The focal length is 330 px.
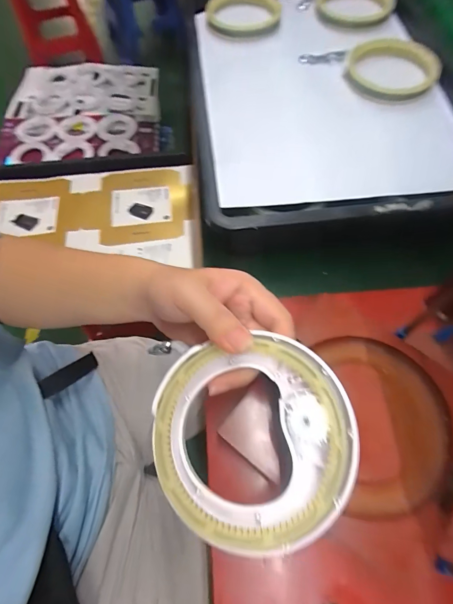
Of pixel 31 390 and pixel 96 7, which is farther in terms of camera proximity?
pixel 96 7

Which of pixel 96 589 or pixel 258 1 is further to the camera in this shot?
pixel 258 1

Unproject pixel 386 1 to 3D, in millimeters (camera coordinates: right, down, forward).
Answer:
(259, -486, 552)

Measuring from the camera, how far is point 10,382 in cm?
36.6

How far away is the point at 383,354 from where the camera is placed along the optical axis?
282mm

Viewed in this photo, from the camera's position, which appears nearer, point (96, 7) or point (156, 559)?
point (156, 559)

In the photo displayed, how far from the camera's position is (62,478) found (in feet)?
1.239

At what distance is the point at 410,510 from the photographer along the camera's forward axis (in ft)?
0.751

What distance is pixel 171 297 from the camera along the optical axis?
0.837ft

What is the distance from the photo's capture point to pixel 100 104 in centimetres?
131.3

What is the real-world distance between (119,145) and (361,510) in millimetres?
1229

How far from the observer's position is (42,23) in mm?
1730

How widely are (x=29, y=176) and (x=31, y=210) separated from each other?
91 millimetres

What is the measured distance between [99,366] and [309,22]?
67.2 centimetres

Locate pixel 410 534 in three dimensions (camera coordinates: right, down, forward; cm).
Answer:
(12.5, 15.9, 22.2)

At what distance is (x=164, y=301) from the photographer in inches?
10.32

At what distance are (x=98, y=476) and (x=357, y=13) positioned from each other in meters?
0.791

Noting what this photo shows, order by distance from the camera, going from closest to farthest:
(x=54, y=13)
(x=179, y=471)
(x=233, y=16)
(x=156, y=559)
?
(x=179, y=471) → (x=156, y=559) → (x=233, y=16) → (x=54, y=13)

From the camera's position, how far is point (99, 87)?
135.4cm

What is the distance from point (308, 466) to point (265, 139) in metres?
0.733

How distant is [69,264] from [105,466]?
0.865 feet

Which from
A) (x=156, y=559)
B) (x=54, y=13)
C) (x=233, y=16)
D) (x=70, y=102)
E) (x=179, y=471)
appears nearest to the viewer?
(x=179, y=471)

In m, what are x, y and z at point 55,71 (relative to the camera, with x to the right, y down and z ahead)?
(-0.704, -0.948, 1.414)
